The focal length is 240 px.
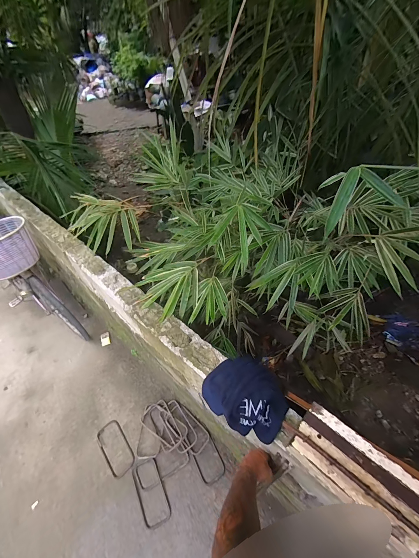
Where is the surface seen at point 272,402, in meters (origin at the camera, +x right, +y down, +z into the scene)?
(0.157, 0.307, 0.602)

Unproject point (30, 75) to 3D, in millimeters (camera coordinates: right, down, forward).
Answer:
(-1320, -1507, 1796)

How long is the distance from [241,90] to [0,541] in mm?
2466

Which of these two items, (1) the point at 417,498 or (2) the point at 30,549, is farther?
(2) the point at 30,549

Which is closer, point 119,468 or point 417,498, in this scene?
point 417,498

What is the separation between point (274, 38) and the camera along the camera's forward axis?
1289mm

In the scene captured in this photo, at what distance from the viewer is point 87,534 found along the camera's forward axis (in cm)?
107.5

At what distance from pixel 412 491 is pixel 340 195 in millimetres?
626

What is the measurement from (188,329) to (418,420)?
5.025ft

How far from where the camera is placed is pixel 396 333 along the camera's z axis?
2008mm

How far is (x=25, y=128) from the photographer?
2029 mm

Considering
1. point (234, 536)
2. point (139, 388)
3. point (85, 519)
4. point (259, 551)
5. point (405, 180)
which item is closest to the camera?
point (234, 536)

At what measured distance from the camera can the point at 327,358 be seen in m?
1.80

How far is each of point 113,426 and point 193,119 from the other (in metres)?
2.69

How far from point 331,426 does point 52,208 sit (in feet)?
7.12

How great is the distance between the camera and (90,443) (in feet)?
4.29

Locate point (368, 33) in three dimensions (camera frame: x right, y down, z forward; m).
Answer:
(0.510, -0.786, 0.778)

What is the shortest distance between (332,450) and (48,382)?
1676 millimetres

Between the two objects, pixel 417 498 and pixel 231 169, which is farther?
pixel 231 169

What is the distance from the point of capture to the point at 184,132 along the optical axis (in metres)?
2.11

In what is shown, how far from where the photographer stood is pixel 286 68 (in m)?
1.33

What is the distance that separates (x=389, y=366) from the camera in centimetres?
173.7

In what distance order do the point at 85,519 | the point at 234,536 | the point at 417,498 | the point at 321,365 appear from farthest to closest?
the point at 321,365 → the point at 85,519 → the point at 417,498 → the point at 234,536
